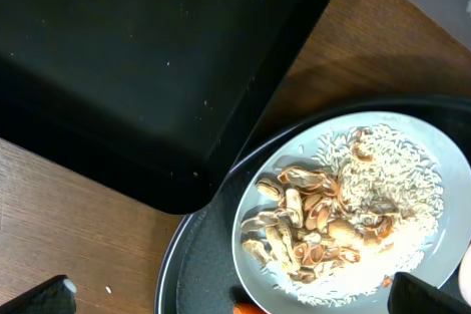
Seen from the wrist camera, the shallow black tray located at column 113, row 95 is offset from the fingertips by 8 cm left.
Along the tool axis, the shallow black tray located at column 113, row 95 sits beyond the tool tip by 15 cm.
